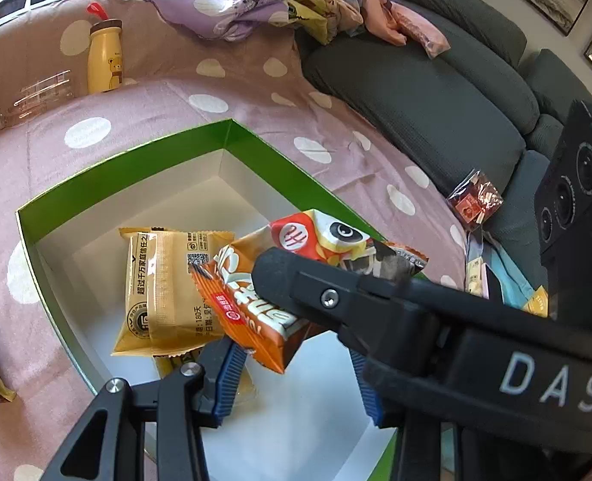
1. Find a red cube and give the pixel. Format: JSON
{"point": null}
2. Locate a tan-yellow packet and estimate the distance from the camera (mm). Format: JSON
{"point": [163, 299], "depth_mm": 130}
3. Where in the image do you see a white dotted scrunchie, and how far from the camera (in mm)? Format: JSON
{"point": null, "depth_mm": null}
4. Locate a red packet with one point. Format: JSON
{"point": [473, 200]}
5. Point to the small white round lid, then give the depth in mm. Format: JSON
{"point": null, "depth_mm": null}
